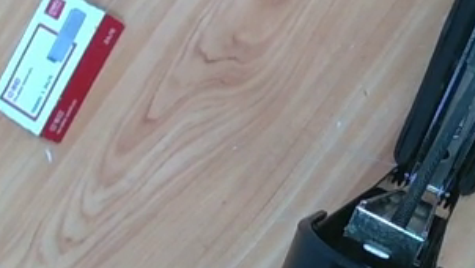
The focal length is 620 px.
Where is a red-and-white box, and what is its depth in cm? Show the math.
Pixel: (69, 37)
Opposite edges: (22, 124), (88, 3)
Size in the image = sqrt((88 - 22)^2 + (124 - 3)^2) = 138 px
Physical size ≈ 6.7 cm
Depth = focal length * physical size / size in the image = 620 * 6.7 / 138 = 30.1 cm
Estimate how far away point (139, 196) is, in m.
0.29
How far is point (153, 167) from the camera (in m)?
0.29
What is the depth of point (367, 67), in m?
0.27
